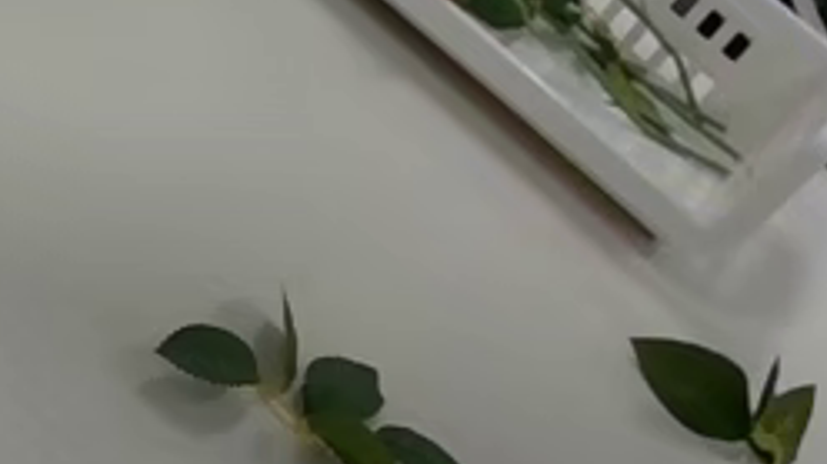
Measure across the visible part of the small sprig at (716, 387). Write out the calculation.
Actual size ≈ 10.1 cm
Endpoints: (639, 340), (802, 439)
Size in the image = sqrt((802 - 639)^2 + (439 - 340)^2) = 191 px
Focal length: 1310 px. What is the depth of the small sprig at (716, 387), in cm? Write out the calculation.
Distance = focal length * actual size / size in the image = 1310 * 10.1 / 191 = 69.3 cm
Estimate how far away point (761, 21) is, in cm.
94.8
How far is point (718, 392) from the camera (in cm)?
67.2
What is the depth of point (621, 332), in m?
0.702
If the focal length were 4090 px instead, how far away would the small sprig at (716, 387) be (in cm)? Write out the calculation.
Distance = focal length * actual size / size in the image = 4090 * 10.1 / 191 = 216.3 cm
